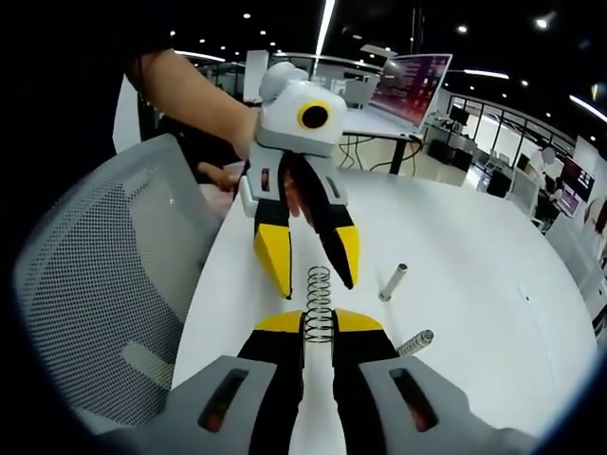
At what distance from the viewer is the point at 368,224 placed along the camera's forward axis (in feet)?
1.160

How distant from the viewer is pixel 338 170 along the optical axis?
542 mm

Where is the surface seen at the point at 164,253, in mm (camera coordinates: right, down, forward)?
(-176, 35, 193)

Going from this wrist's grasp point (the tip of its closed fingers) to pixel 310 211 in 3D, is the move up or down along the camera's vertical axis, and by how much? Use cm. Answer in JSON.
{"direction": "up", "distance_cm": 7.3}

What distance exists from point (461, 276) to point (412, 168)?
3.435 meters

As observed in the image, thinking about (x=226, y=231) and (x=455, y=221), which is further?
(x=455, y=221)

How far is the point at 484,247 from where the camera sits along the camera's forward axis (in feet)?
1.075

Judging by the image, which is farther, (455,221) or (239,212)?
(455,221)

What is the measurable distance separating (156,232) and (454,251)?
475 mm

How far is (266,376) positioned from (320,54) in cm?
610.8

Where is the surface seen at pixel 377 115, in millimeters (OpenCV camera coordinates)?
(210, -350, 554)

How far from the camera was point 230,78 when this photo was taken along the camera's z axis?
13.410 ft

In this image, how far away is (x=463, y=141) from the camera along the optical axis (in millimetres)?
3609

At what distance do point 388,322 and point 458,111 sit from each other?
4.945 m

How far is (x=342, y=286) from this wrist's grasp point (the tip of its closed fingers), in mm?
123

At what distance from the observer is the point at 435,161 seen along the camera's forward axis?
3.888 meters

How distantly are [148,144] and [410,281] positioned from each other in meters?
0.396

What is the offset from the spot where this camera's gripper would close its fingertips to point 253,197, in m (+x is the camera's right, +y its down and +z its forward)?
(-0.046, -0.081, 0.018)

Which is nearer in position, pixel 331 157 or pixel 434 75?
pixel 331 157

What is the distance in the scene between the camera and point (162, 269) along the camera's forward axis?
0.185 metres

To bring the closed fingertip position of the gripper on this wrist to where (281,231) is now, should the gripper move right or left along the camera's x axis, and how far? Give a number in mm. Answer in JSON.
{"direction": "left", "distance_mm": 24}

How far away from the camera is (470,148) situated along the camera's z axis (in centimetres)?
361.0

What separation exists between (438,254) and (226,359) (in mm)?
355

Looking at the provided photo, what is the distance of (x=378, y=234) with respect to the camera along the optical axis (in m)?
0.332

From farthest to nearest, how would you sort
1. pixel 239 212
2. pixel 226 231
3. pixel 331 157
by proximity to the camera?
pixel 239 212 > pixel 226 231 > pixel 331 157

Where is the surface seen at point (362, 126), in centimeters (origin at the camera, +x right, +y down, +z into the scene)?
(11.5, -22.0, 40.5)

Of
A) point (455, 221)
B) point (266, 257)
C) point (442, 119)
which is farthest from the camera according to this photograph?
point (442, 119)
